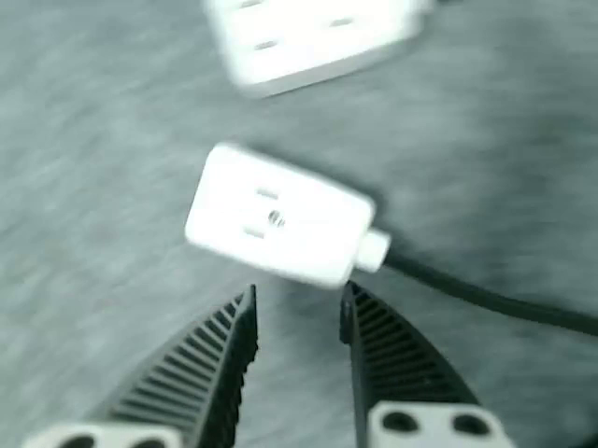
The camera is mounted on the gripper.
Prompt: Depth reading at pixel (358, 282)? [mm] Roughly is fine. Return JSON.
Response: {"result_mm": 134}

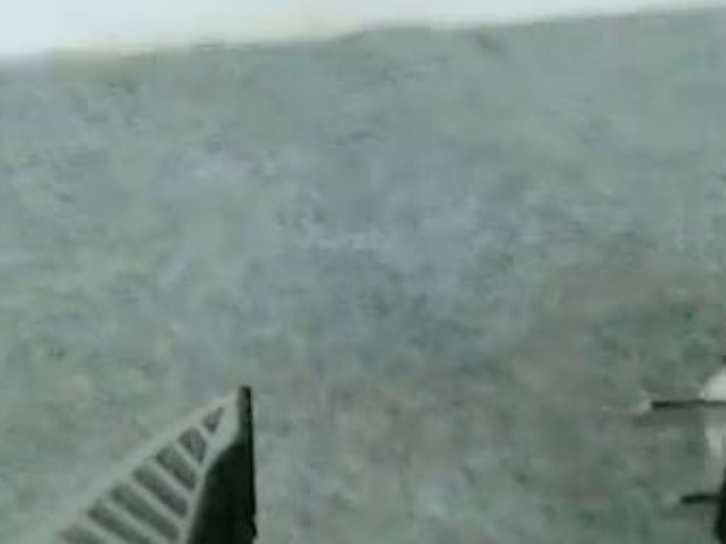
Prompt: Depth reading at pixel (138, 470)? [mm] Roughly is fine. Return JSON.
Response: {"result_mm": 110}

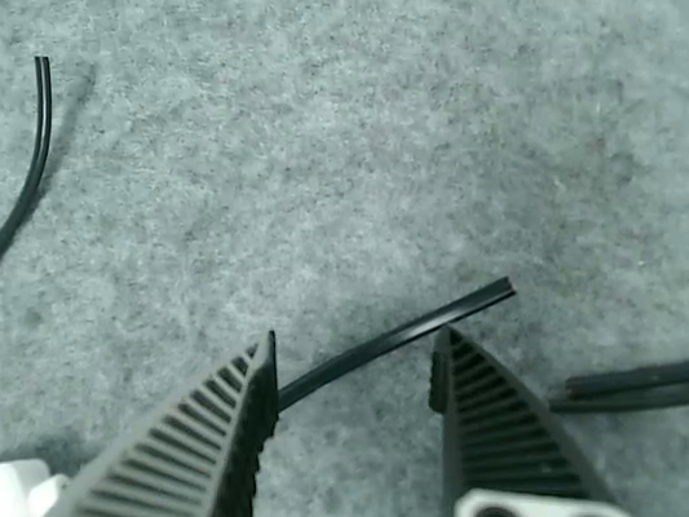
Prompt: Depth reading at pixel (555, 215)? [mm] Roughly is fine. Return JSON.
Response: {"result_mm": 178}

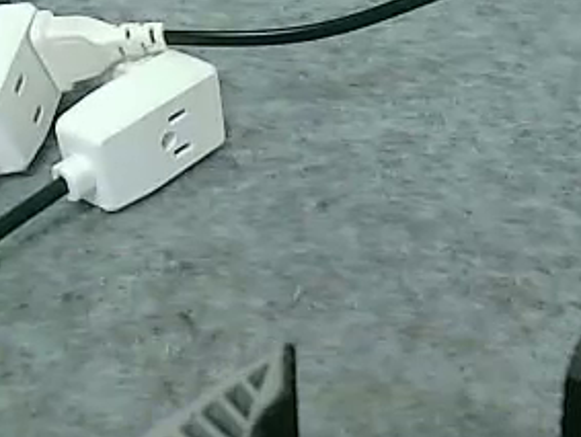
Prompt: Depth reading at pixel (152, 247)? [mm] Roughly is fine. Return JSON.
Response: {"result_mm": 268}

